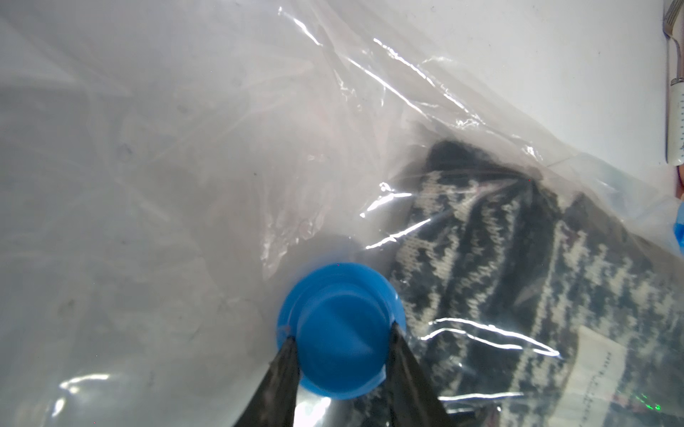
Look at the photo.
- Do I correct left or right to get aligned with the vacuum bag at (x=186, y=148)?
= left
